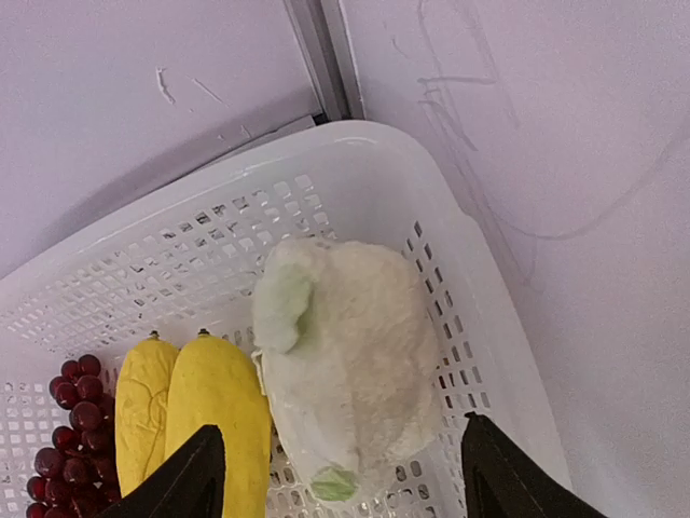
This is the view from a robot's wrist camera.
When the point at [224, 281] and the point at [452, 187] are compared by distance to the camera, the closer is the point at [452, 187].
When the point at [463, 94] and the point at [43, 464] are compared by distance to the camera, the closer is the point at [463, 94].
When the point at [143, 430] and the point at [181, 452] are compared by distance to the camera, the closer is the point at [181, 452].
